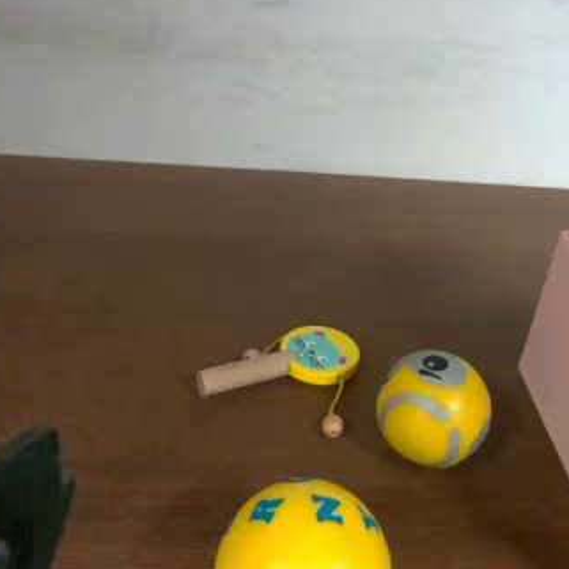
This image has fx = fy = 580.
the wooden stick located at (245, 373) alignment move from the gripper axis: left 5.8 cm / down 13.6 cm
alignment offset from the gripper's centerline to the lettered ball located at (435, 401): right 4.2 cm / down 11.2 cm
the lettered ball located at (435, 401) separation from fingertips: 18.6 cm
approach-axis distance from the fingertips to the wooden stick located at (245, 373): 19.6 cm
